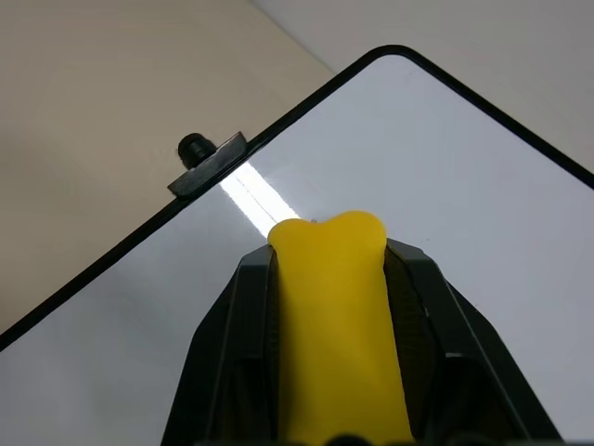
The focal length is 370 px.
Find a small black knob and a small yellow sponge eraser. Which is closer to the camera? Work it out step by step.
Small black knob: pixel (195, 148), depth ≈ 13.2 cm
Small yellow sponge eraser: pixel (339, 371), depth ≈ 8.3 cm
Comparison: 8.3 < 13.2
Closer to the camera: small yellow sponge eraser
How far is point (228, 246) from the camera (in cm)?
12.3
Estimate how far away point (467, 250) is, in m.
0.117
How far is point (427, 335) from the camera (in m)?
0.065
